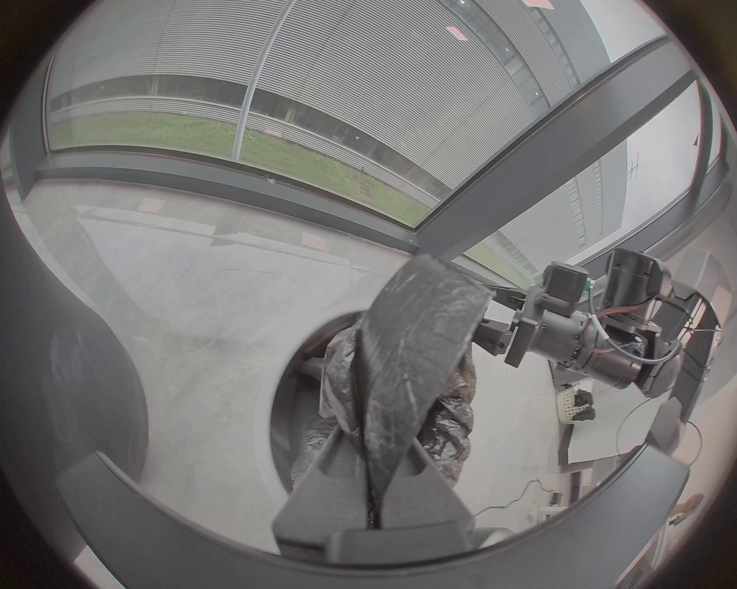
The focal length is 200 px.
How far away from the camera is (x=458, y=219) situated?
53.2 cm

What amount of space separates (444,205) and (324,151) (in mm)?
390

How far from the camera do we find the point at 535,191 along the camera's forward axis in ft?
1.17

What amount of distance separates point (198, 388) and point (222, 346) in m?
0.08

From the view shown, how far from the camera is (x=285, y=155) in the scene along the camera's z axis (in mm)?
396

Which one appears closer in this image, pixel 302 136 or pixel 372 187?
pixel 302 136

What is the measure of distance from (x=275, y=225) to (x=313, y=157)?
192mm

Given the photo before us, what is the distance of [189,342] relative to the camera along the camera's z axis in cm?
25.9

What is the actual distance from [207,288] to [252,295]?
3.48 inches

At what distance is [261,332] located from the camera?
0.34 m

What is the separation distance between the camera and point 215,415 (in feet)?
0.79

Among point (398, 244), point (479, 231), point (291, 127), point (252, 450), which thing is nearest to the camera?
point (252, 450)

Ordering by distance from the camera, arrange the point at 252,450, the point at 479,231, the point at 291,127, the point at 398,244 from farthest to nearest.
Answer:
the point at 398,244, the point at 479,231, the point at 291,127, the point at 252,450

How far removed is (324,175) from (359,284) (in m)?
0.31

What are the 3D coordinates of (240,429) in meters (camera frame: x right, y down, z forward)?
(-0.210, 0.220, 0.253)

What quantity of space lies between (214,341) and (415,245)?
62.1 cm

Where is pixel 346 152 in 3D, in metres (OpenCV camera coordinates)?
(-0.053, -0.349, 0.420)

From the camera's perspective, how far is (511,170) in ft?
1.30

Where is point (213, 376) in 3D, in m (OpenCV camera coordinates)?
(-0.255, 0.134, 0.264)

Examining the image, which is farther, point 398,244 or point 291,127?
point 398,244

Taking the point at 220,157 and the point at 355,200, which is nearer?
the point at 220,157

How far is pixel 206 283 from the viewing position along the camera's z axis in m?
0.31

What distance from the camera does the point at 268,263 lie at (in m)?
0.40
